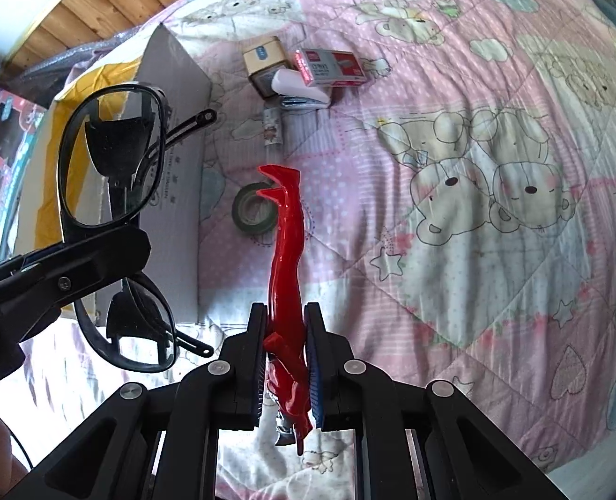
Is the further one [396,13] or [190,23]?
[190,23]

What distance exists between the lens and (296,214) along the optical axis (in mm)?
116

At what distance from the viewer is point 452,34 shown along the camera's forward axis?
233 millimetres

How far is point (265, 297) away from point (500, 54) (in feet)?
1.188

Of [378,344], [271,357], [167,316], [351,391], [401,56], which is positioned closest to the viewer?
[351,391]

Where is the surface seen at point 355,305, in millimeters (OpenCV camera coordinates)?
(36, 42, 215)

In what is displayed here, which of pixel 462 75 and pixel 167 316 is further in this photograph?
pixel 462 75

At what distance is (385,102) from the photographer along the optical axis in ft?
0.788

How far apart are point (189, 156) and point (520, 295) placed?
0.318 meters

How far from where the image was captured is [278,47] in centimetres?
23.6

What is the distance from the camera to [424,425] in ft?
0.209

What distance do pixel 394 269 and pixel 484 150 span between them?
0.134m

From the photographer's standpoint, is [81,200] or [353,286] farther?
[81,200]

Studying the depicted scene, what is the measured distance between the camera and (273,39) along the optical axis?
23.9 cm

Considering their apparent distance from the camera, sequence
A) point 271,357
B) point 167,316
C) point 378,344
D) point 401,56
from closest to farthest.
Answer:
point 271,357
point 167,316
point 378,344
point 401,56

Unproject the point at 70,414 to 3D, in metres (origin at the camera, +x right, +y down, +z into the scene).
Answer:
(-0.354, 0.262, 0.275)

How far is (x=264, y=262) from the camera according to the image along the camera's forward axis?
0.242 meters

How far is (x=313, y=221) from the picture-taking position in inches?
9.34

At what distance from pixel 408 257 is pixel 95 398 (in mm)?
400

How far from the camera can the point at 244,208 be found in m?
0.253

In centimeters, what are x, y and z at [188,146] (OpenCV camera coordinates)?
(-11.5, -10.0, 25.0)

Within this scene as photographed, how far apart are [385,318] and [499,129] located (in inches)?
7.82

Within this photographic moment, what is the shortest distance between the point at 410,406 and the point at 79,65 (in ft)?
2.475
